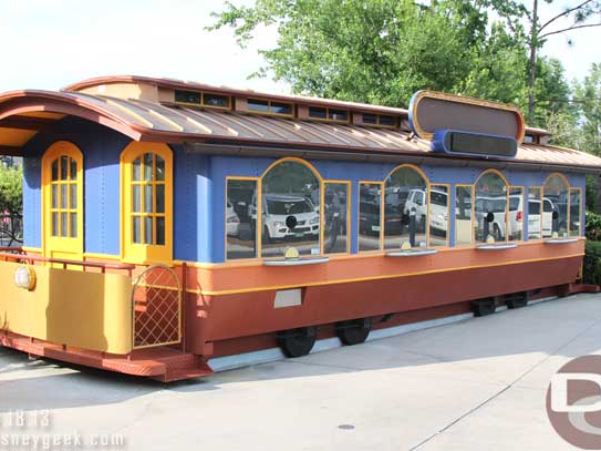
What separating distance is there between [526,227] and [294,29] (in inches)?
676

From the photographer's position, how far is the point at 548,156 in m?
14.6

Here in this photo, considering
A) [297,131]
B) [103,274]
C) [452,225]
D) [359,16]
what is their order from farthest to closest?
1. [359,16]
2. [452,225]
3. [297,131]
4. [103,274]

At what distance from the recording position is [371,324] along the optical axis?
11.0 metres

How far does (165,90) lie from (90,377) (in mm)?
3407

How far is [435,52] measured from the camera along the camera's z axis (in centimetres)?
2508

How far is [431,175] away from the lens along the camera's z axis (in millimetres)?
11723

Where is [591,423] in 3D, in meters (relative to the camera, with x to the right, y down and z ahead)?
(2.55, 1.73, 6.90)

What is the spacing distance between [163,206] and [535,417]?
15.0 ft

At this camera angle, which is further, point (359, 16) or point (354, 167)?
point (359, 16)

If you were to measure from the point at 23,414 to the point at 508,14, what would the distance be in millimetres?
26268

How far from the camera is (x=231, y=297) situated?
8723 millimetres

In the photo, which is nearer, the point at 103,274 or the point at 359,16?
the point at 103,274

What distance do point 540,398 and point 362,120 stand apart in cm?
537

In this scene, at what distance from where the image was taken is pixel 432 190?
38.5 ft

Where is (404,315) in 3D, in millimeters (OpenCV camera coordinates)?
(1553, 1338, 11807)

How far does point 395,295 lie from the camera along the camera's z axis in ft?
36.3

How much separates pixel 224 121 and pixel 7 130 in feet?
10.4

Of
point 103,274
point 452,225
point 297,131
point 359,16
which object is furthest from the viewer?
point 359,16

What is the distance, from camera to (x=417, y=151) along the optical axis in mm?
11086

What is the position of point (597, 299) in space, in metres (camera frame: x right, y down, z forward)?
(5.77, 1.44, 15.33)

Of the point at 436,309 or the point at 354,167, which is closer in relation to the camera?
the point at 354,167

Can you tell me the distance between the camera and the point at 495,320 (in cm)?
1281
